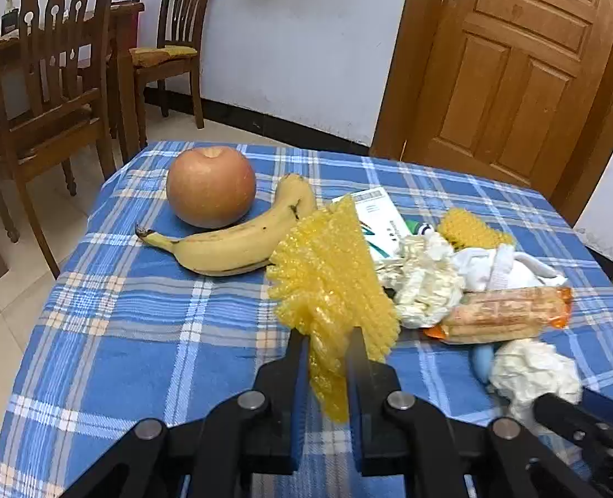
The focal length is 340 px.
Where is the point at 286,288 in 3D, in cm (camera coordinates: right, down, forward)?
(-0.7, 1.4, 12.1)

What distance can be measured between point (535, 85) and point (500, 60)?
7.43 inches

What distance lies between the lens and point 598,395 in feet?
0.454

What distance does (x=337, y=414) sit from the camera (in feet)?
0.381

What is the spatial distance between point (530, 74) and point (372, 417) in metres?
1.598

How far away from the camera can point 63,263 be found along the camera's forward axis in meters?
0.932

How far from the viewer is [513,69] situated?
1.127 m

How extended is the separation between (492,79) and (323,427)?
5.163 ft

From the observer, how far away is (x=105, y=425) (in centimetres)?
14.3

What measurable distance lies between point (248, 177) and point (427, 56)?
1429 millimetres

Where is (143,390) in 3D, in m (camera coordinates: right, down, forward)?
(-0.093, 0.079, 0.164)

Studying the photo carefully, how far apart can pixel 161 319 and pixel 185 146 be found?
25.2cm

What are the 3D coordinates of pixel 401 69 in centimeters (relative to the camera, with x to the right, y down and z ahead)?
(37.1, -72.4, 119.4)

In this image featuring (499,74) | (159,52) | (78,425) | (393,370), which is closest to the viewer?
(393,370)

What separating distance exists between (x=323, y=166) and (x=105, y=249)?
246 millimetres

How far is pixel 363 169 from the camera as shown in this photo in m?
0.386

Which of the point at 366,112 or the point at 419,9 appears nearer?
the point at 419,9

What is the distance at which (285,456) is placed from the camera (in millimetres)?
63

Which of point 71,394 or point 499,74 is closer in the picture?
point 71,394

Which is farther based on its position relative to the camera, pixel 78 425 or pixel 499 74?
pixel 499 74

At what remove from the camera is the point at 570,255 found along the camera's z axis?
319 mm

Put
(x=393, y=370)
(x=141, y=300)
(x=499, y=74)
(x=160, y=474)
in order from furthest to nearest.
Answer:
(x=499, y=74)
(x=141, y=300)
(x=393, y=370)
(x=160, y=474)

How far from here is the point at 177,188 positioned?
9.36 inches
